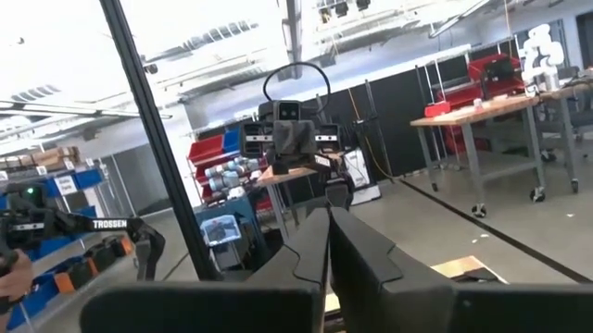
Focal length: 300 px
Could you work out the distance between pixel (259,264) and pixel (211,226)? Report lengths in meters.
Approximately 0.67 m.
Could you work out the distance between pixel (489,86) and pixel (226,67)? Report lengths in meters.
Approximately 3.87 m.
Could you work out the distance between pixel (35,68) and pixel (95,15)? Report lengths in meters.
Approximately 1.14 m.
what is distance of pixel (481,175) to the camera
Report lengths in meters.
Looks like 2.91 m.
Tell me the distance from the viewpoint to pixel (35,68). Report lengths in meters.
3.57 m.
